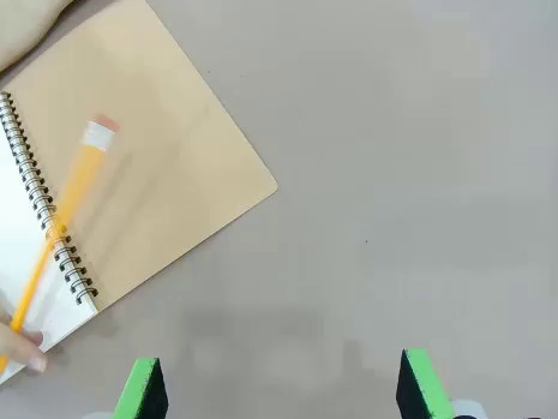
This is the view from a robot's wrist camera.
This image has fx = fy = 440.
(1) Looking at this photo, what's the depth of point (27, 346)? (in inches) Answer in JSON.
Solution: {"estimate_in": 9}
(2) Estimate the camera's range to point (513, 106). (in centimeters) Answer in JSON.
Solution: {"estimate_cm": 25}
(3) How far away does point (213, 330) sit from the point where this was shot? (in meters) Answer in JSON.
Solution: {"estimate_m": 0.25}
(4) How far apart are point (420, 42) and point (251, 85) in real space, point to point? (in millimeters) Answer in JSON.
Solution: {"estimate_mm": 119}
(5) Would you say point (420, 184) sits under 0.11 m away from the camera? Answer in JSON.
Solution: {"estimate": false}
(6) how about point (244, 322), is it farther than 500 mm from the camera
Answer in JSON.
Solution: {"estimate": false}
